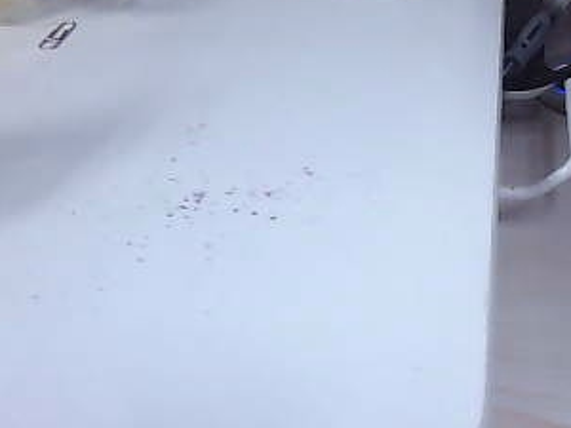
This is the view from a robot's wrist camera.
(1) The point at (118, 425) vs the point at (541, 215): is the first one farther from the camera?
Options: No | Yes
Solution: No
(2) Would you say the point at (362, 27) is behind the point at (170, 202), depth-wise, from the camera's view?
Options: Yes | No
Solution: Yes
(3) What's the depth of the point at (453, 202) in this frame?
Options: 27.9 cm | 10.2 cm | 46.2 cm | 16.9 cm
Solution: 27.9 cm
